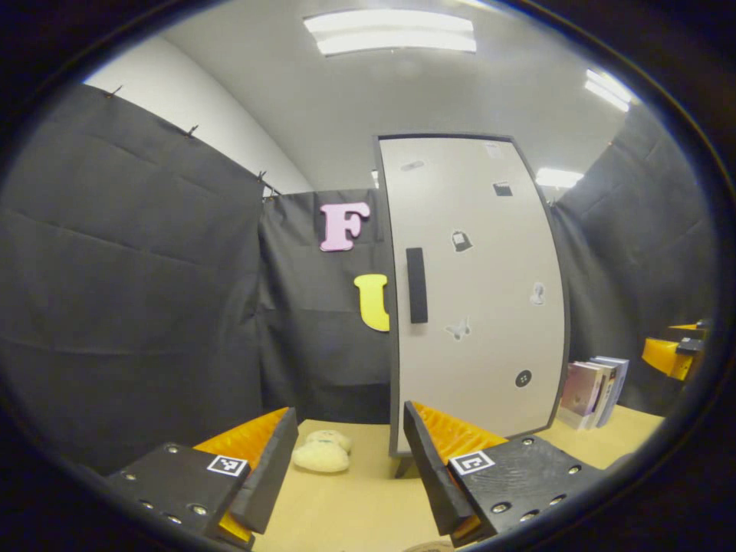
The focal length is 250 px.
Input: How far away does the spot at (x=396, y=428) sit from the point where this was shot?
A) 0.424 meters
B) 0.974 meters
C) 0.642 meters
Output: A) 0.424 meters
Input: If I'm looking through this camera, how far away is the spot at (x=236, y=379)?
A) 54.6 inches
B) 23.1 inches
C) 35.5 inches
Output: C) 35.5 inches
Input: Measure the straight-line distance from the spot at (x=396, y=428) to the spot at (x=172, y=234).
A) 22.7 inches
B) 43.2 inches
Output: B) 43.2 inches
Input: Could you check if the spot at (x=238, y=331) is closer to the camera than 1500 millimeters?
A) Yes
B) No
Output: A) Yes
